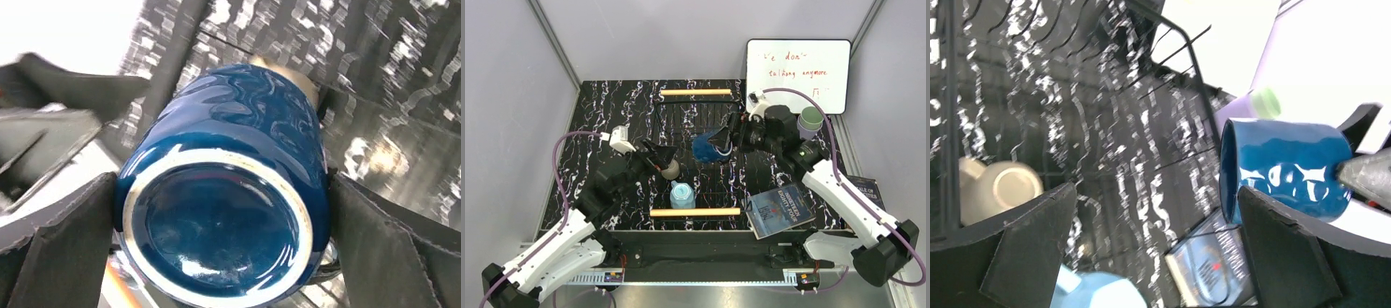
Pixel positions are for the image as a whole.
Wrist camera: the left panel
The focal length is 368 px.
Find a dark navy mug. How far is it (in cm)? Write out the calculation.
Pixel: (222, 183)
Edge pixels: (114, 198), (327, 174)
Span in the image = √((327 - 114)² + (198 - 174)²) = 214 px
Physical span ≈ 7.5 cm
Distance = focal length · physical span / span in the image = 368 · 7.5 / 214 = 12.9 cm
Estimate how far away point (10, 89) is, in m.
0.299
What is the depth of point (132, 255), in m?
0.135
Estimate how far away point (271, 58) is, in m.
0.494
